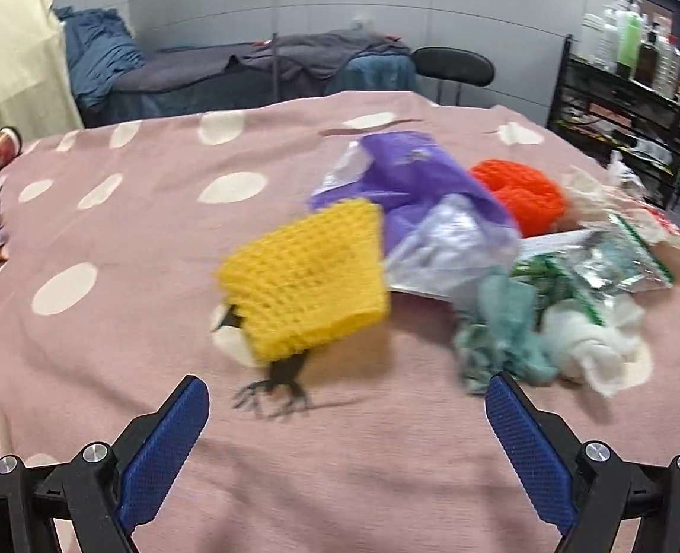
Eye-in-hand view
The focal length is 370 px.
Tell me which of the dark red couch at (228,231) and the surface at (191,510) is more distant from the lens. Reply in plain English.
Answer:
I don't see the dark red couch anywhere in the frame.
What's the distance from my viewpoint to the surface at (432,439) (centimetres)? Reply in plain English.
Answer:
13.7 cm from the camera.
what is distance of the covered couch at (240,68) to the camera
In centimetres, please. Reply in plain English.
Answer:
The covered couch at (240,68) sits about 89.3 cm away.
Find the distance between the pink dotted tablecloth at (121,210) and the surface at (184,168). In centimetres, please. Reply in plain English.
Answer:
Somewhere around 8.9 cm.
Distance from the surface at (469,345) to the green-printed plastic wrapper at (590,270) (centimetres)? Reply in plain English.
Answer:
It comes to 9.3 cm.
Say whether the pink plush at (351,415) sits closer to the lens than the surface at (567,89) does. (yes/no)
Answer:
I can't answer that: there isn't a pink plush in the photo.
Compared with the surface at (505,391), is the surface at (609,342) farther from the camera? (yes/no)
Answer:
Yes.
